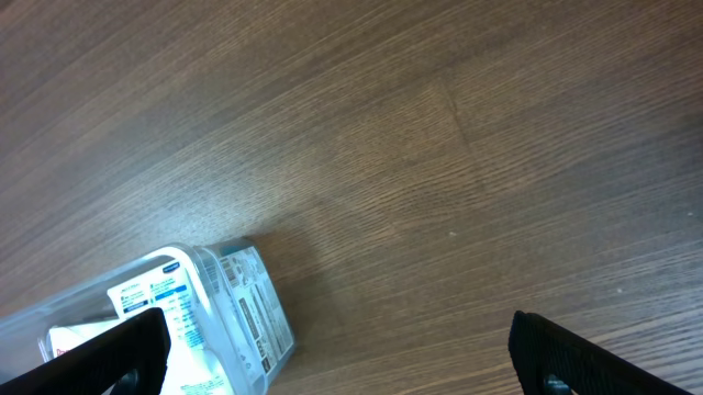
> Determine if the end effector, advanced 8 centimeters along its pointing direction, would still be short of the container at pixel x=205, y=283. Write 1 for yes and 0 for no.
1
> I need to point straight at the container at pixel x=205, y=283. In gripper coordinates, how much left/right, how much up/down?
Move the gripper 95 millimeters left and 80 millimeters down.
